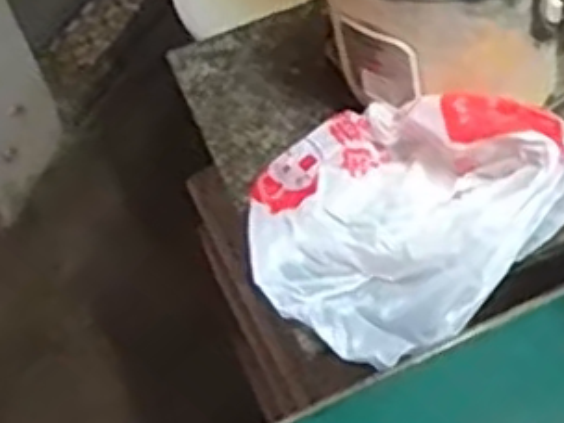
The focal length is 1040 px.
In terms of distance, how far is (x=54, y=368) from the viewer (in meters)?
2.179

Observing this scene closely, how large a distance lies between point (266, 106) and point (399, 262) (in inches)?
12.04

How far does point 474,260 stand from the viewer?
0.856 metres

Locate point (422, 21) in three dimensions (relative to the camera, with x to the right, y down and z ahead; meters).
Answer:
(0.122, -0.165, 0.899)

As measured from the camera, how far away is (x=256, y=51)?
47.89 inches

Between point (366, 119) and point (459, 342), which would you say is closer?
point (459, 342)

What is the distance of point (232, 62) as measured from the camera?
3.942ft

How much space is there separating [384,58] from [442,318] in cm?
25.0

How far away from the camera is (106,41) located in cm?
242.6

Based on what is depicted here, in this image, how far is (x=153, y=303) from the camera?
2.096m

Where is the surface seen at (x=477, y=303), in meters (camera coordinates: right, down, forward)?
(0.166, 0.078, 0.873)

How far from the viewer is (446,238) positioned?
880 millimetres

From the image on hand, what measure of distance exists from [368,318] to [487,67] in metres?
0.248

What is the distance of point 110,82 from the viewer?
7.818ft

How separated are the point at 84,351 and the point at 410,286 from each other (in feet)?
4.517

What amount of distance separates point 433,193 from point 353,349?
166 mm

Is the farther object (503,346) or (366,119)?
(366,119)

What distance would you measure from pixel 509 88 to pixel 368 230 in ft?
0.612

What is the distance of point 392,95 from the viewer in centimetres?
98.4

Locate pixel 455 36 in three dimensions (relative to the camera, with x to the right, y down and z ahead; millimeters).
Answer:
(151, -152, 897)
